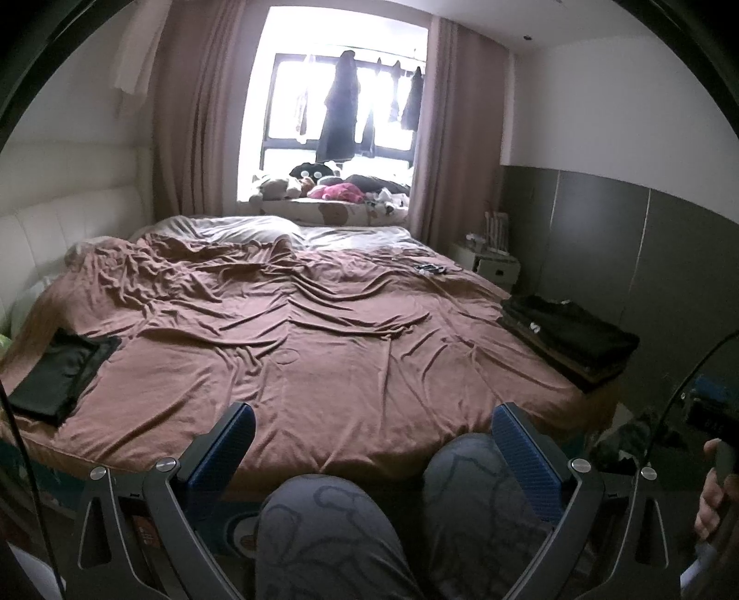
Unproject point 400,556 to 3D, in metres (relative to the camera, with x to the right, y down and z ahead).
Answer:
(0.028, 0.223, 0.200)

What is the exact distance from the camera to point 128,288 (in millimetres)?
633

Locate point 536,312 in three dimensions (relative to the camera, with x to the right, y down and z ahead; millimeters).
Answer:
(434, -21, 658)

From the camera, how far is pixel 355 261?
111.9 cm

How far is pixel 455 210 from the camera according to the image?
1.867 meters

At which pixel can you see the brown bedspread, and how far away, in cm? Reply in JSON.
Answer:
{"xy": [324, 332], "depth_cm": 60.3}

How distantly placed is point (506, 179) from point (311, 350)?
212.0 centimetres

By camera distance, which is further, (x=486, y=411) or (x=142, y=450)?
(x=486, y=411)

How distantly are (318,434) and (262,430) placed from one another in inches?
2.92

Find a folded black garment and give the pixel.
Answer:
(60, 371)

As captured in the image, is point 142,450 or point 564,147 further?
point 564,147

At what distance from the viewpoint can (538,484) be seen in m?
0.073

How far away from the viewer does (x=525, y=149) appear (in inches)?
63.27

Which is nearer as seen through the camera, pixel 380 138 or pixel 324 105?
pixel 324 105

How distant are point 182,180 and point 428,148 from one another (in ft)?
5.259

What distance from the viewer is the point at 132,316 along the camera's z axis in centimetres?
54.8

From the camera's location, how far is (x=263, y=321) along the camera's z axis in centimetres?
62.6

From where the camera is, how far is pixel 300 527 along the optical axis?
0.202 meters

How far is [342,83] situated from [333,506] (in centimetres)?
250.0
